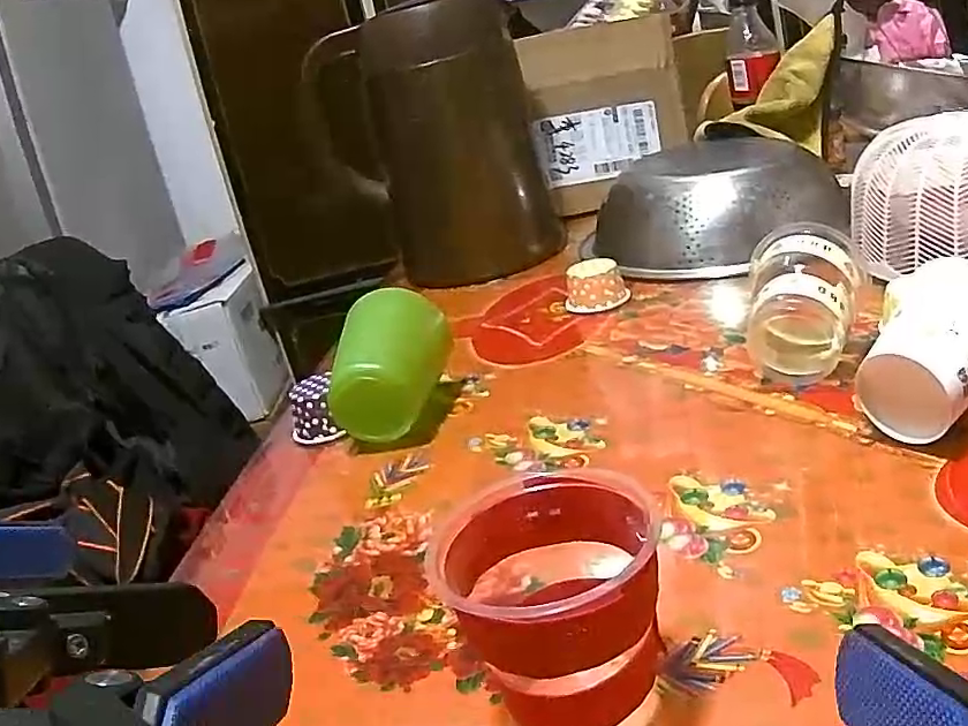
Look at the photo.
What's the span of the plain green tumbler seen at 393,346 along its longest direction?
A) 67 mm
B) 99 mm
B)
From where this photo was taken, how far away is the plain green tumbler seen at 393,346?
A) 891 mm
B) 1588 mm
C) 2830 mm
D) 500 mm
D)
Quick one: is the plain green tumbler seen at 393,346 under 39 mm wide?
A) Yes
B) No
B)
